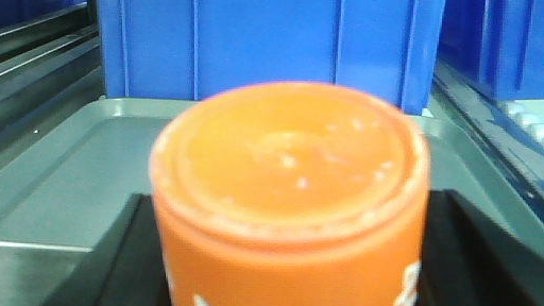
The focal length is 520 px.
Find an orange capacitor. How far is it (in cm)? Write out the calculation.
Pixel: (289, 207)
Endpoints: (156, 219), (425, 219)
Size in pixels = 425 - 156 = 269 px
Real size ≈ 3.9 cm
Depth = focal length · real size / size in pixels = 520 · 3.9 / 269 = 7.5 cm
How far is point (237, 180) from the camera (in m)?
0.08
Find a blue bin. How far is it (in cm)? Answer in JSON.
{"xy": [266, 16], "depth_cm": 49.0}
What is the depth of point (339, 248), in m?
0.07
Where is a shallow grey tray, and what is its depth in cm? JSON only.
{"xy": [43, 191], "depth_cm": 37.0}
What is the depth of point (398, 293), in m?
0.07
